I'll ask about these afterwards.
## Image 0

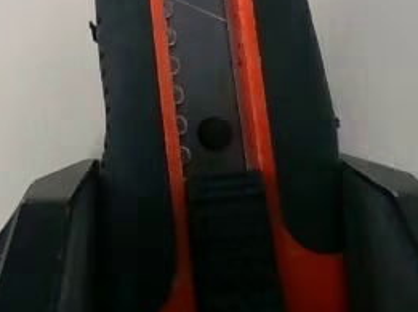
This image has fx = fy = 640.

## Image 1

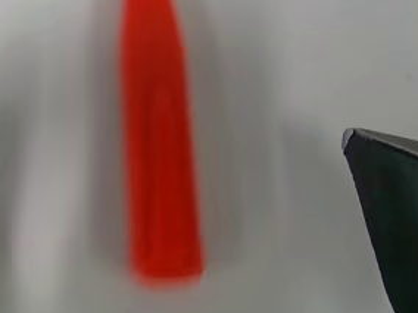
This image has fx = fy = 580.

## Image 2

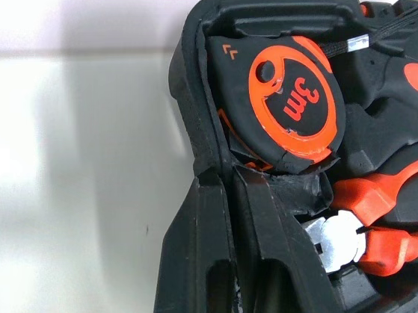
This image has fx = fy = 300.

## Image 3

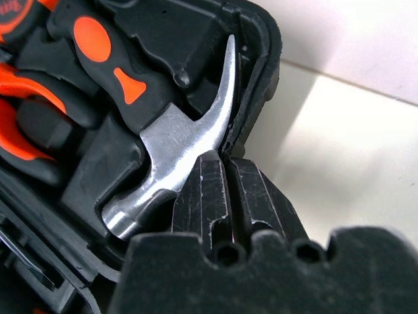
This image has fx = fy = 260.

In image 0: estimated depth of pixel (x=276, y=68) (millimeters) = 94
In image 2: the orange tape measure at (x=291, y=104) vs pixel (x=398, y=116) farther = pixel (x=398, y=116)
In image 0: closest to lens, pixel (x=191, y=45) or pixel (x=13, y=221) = pixel (x=13, y=221)
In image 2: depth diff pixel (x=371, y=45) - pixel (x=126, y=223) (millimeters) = 25
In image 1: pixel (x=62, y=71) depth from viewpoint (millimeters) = 140
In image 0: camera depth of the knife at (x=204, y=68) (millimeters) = 94
